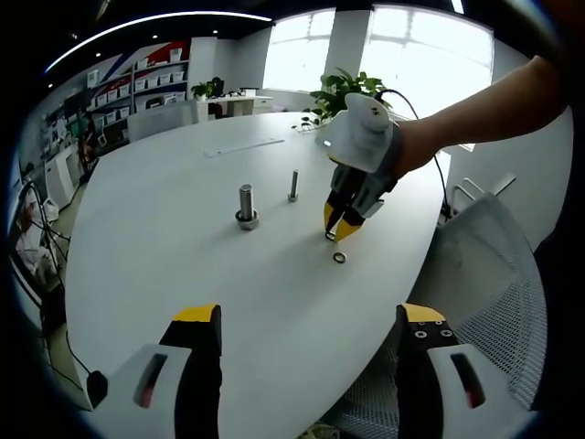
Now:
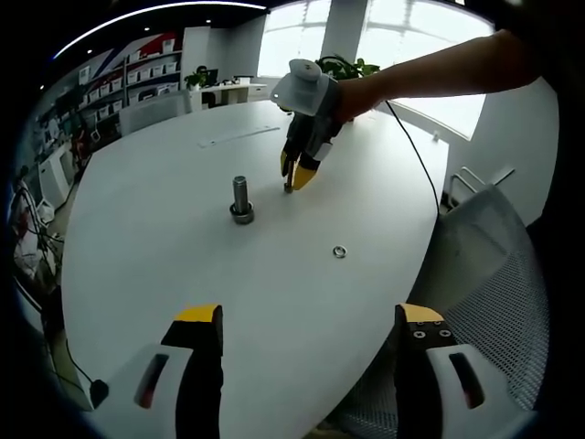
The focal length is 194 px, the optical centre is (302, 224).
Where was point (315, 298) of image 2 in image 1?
[315, 301]
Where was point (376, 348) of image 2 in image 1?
[373, 351]
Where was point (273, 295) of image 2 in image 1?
[275, 297]
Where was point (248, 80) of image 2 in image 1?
[253, 92]
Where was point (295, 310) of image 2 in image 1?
[295, 312]
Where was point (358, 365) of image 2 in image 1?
[356, 366]
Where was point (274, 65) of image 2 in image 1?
[279, 77]
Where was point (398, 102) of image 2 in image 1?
[401, 115]
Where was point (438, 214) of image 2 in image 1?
[437, 223]
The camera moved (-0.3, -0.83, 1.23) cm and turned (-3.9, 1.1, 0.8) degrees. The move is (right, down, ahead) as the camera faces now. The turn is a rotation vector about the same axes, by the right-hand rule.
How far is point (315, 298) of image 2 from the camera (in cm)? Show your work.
Match in image 1: (315, 301)
Lens distortion: small
Corrected for the turn = (315, 301) rotated by (3.9, -1.1, -0.8) degrees = (312, 286)
Parallax in y = 286 - 298 = -12 px
Pixels from centre = 286 - 224 = 62 px
Depth = (focal length * move down - pixels from centre * move ahead) / parallax = (194 * (-0.83) - 62 * 1.23) / (-12) = (-161.02 - 76.26) / (-12) = -237.28 / (-12) = 19.8 cm
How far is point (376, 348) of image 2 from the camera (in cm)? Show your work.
Match in image 1: (373, 351)
Lens distortion: too large to triangulate
Depth ~ 16.5 cm
